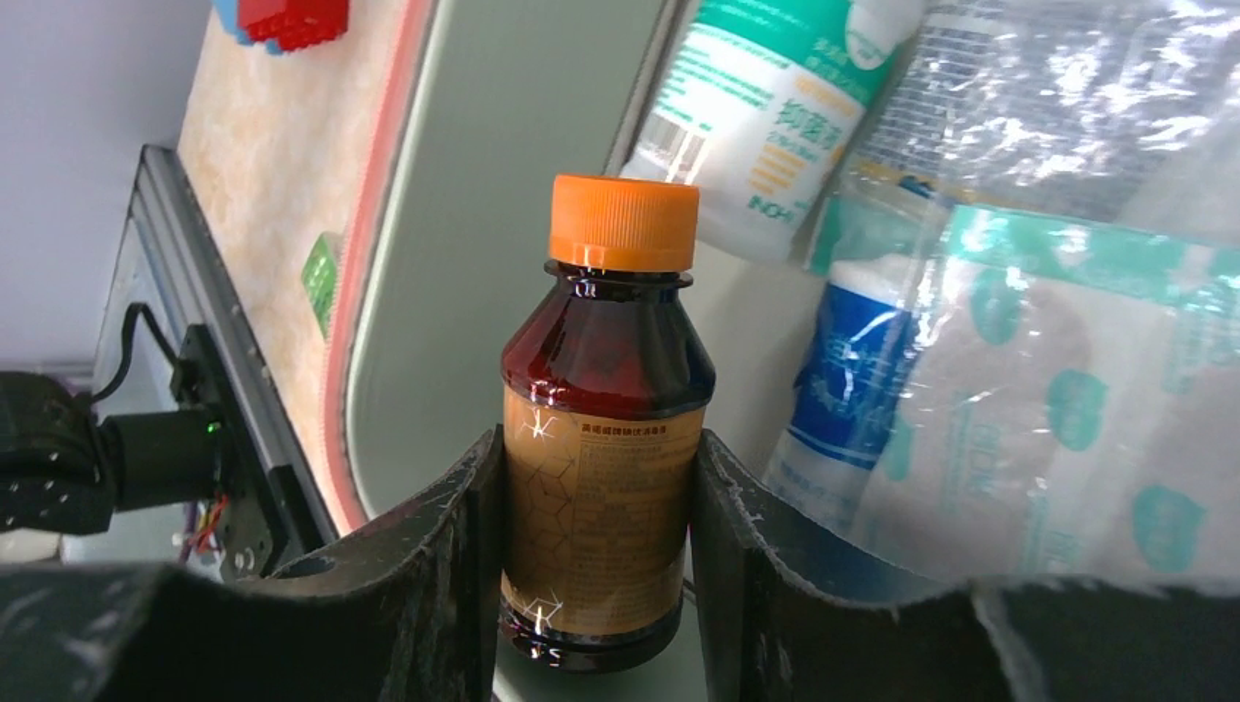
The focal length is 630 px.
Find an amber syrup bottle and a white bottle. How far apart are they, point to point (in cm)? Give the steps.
Amber syrup bottle: at (609, 372), depth ≈ 11.3 cm
White bottle: at (781, 65), depth ≈ 12.4 cm
Offset across the image ≈ 6.9 cm
Depth offset = 12.4 - 11.3 = 1.1 cm
Total distance = √(offset across the image² + depth offset²) = √(6.9² + 1.1²) = 7.0 cm
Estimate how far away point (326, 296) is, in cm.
31.2
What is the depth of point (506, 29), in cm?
15.5
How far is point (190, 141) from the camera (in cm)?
48.7
